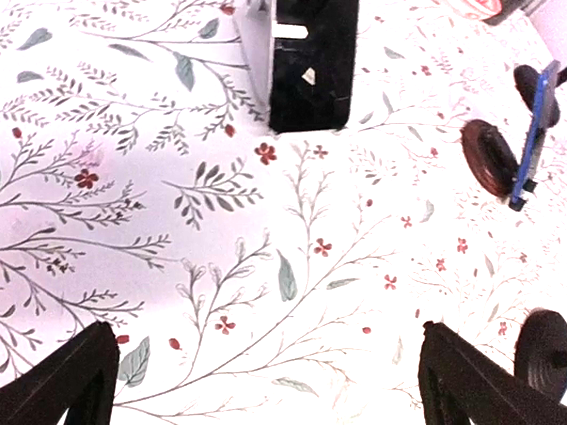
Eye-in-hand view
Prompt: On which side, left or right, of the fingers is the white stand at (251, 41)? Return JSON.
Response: {"answer": "left"}

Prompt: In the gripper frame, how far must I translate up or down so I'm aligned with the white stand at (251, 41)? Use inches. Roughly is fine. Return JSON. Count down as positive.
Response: {"down_in": -2}

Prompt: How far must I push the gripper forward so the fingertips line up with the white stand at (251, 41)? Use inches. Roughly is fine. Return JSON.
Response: {"answer_in": 10}

